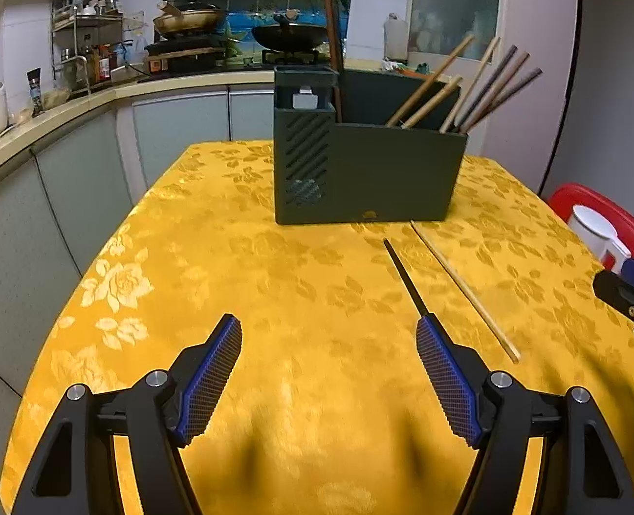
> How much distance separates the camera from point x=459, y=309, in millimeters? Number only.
241
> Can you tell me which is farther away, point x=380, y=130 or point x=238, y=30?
point x=238, y=30
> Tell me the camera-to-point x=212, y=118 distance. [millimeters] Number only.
895
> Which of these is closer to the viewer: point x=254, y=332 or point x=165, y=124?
point x=254, y=332
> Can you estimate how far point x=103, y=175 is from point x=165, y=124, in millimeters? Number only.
283
